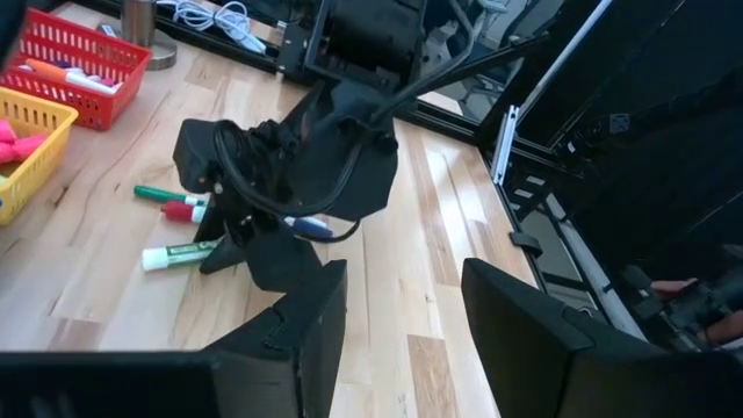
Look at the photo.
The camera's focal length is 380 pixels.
Robot: what's my move to the yellow bin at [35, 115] in my own frame, on all axes? Use a full sentence. Measured from the fingertips in the gripper frame, the yellow bin lies 12.4 inches left, 0.9 inches up and 9.7 inches forward.
I need to know whether the green-capped marker at [145, 192] is less than 7 inches from the hand's fingertips. (Y/N) N
